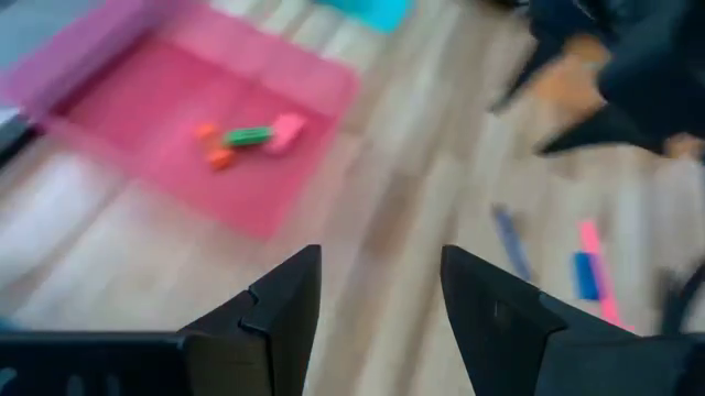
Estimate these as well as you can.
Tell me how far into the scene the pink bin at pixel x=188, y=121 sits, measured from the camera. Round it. 38 cm.
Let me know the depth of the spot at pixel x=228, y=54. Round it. 41 cm.
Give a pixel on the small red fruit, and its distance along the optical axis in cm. I can't tell, because I don't see any small red fruit.
